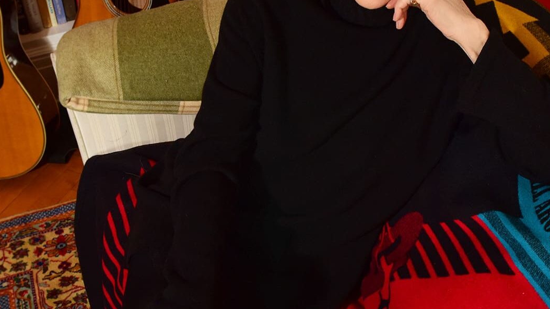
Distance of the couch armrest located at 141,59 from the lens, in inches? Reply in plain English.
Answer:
Looking through the camera, the couch armrest located at 141,59 is about 62.5 inches away.
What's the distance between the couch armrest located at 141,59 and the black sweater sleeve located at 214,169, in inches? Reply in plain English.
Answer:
Measured point to point, the couch armrest located at 141,59 and the black sweater sleeve located at 214,169 are 12.9 inches apart.
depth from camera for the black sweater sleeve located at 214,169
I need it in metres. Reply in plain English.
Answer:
In this image, the depth of the black sweater sleeve located at 214,169 is roughly 1.374 metres.
